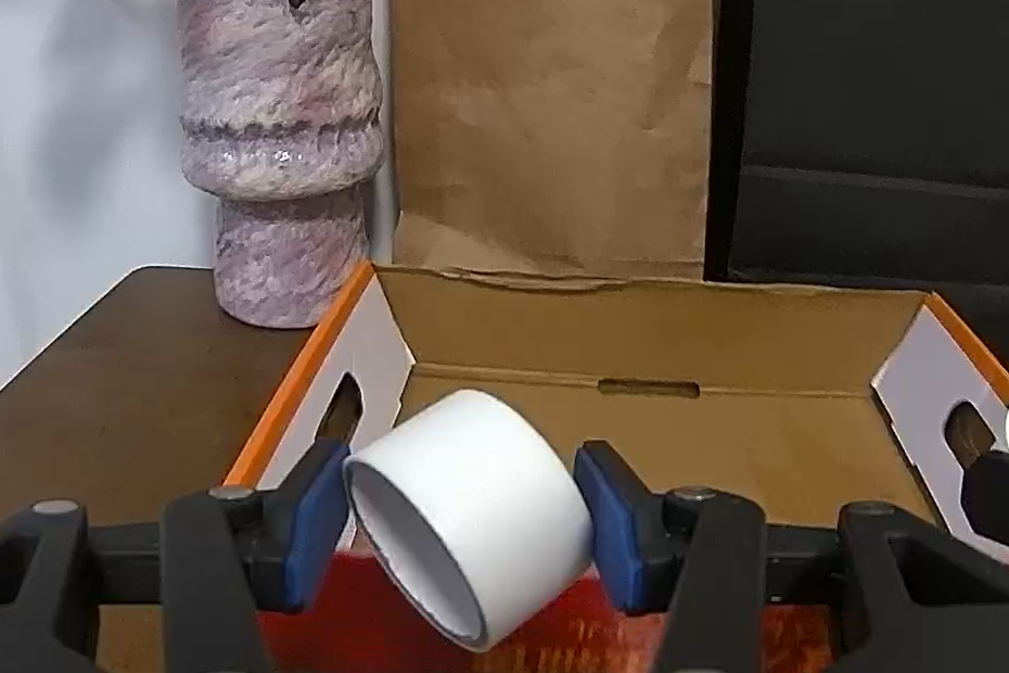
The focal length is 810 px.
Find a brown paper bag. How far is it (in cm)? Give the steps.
Location: (552, 40)
Opposite edges: (391, 24), (709, 32)
Apparent span = √((709 - 391)² + (32 - 24)²) = 318 px
True span ≈ 20.4 cm
Distance from the camera = focal length × true span / apparent span = 810 × 20.4 / 318 = 52.0 cm
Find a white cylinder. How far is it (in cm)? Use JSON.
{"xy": [468, 506], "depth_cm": 12.2}
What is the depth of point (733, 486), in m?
0.37
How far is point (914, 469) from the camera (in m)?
0.37
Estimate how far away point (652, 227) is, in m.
0.50
